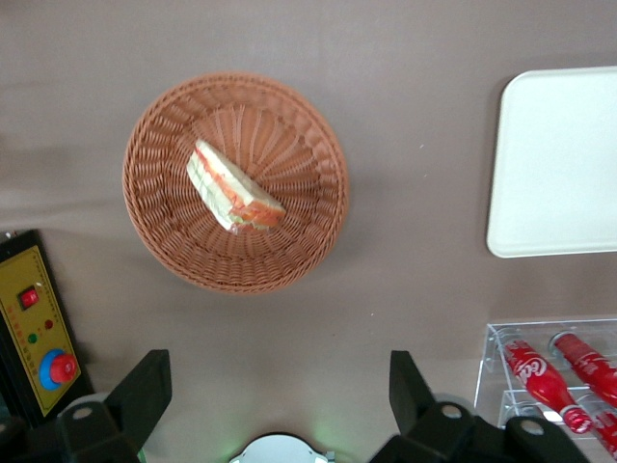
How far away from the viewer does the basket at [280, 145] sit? 51.0 cm.
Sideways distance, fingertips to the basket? Left: 2.8 cm.
